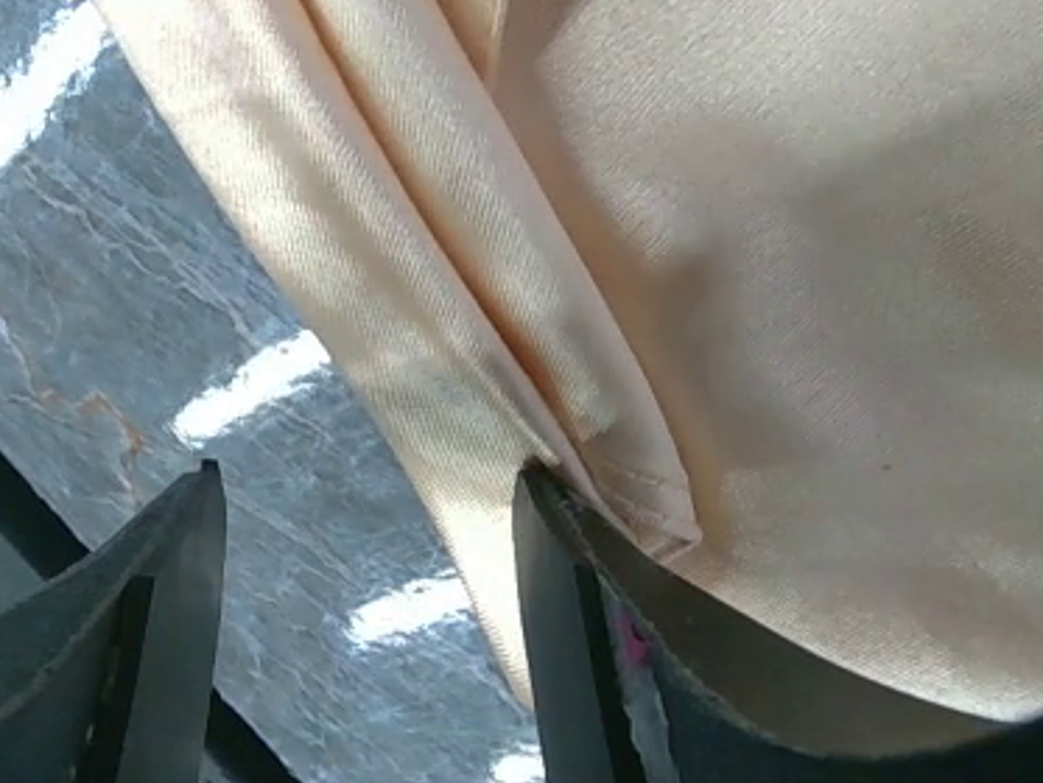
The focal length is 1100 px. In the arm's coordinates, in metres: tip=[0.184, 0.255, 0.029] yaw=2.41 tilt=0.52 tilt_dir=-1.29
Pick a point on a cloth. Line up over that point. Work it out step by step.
Cloth: at (734, 85)
Spot straight below the gripper: (397, 460)
Offset right in the picture ≈ 0.036 m
Offset up in the picture ≈ 0.059 m
Picture right, in the arm's axes = (cos(yaw), sin(yaw)) = (cos(2.41), sin(2.41)) = (-0.744, 0.668)
Picture up, in the arm's axes = (-sin(yaw), cos(yaw)) = (-0.668, -0.744)
Move = offset right × picture right + offset up × picture up = 0.036 × (-0.744, 0.668) + 0.059 × (-0.668, -0.744) = (-0.066, -0.020) m
New position = tip + move = (0.184, 0.255) + (-0.066, -0.020) = (0.118, 0.235) m
Length of the move = √((-0.066)² + (-0.020)²) = 0.069 m
Lined up already (within 0.02 m)? 0.069 ≥ 0.02, so no
